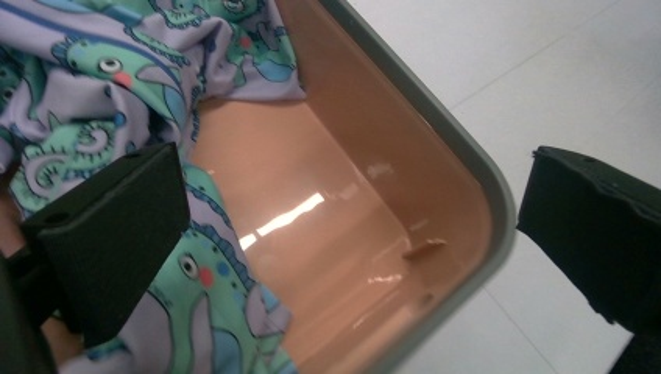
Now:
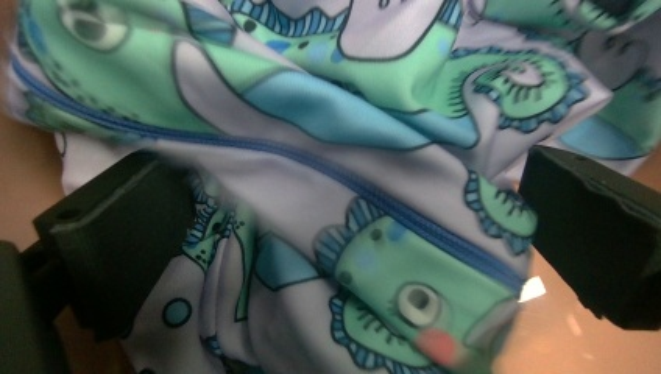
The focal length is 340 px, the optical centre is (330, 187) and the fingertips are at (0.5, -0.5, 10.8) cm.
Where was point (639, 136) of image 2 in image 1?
[286, 61]
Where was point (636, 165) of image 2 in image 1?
[295, 80]
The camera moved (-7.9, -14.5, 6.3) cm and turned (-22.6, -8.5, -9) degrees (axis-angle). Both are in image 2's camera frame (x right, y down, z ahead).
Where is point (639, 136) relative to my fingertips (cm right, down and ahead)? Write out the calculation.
Match in image 1: (286, 61)
Lens distortion: small
Without the rotation = (286, 61) rotated by (22.6, 8.5, 9) degrees = (370, -131)
Parallax in x = 370 - 639 = -269 px
Pixels from centre = 370 - 330 = 40 px
Depth = (focal length · move right - pixels from centre · move ahead) / parallax = (340 · (-7.9) - 40 · 6.3) / (-269) = (-2686 - 252) / (-269) = -2938 / (-269) = 10.9 cm
Right of the camera = (x - centre x) · depth / focal length = (639 - 330) · 10.9 / 340 = 9.9 cm
Down from the camera = (y - centre y) · depth / focal length = (136 - 187) · 10.9 / 340 = -1.6 cm
Offset = (right, down, depth) - fingertips = (9.9, -1.6, 10.9) - (0.5, -0.5, 10.8) = (9.4, -1.1, 0.1) cm
Between the fingers? no
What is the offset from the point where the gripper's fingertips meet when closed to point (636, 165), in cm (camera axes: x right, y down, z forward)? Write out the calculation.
Match in image 1: (295, 80)
Lens distortion: small
Without the rotation = (295, 80) rotated by (22.6, 8.5, 9) degrees = (378, -100)
Parallax in y = -100 - 165 = -265 px
Pixels from centre = -100 - 187 = -287 px
Depth = (focal length · move down - pixels from centre · move ahead) / parallax = (340 · (-14.5) - (-287) · 6.3) / (-265) = (-4930 - (-1808.1)) / (-265) = -3121.9 / (-265) = 11.8 cm
Right of the camera ≈ 10.8 cm
Down from the camera ≈ -0.8 cm
Offset = (right, down, depth) - fingertips = (10.8, -0.8, 11.8) - (0.5, -0.5, 10.8) = (10.3, -0.3, 1.0) cm
Between the fingers? no
